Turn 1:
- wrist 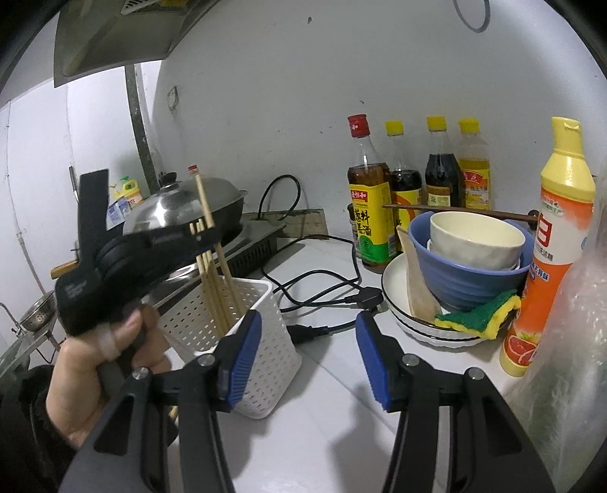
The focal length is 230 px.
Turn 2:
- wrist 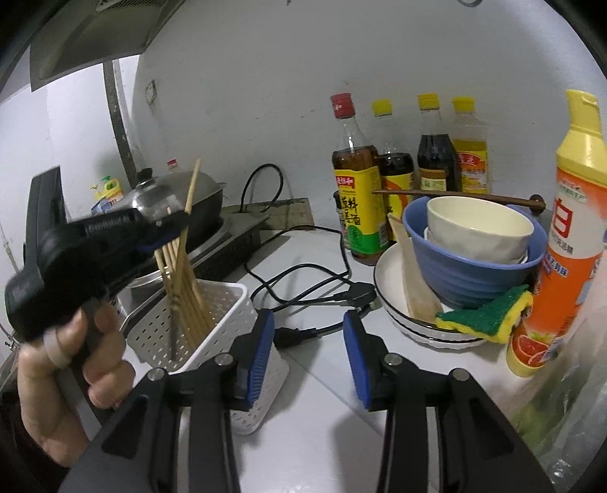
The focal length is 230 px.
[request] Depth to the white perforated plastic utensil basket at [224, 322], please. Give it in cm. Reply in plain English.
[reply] The white perforated plastic utensil basket at [224, 322] sits about 15.2cm away.
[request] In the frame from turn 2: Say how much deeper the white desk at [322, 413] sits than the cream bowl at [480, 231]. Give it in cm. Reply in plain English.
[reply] Estimated 3.5cm.
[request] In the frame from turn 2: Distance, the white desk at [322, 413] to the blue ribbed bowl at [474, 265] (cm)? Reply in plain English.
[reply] Looks like 18.1cm.
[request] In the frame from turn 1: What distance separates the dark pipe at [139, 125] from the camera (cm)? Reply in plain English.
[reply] It's about 80.1cm away.
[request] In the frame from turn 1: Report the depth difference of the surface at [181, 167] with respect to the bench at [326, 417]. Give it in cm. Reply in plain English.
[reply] It's 68.0cm farther away.
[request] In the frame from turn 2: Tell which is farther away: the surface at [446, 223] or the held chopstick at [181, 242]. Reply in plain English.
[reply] The held chopstick at [181, 242] is farther.
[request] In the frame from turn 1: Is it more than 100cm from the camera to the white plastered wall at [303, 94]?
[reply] No.
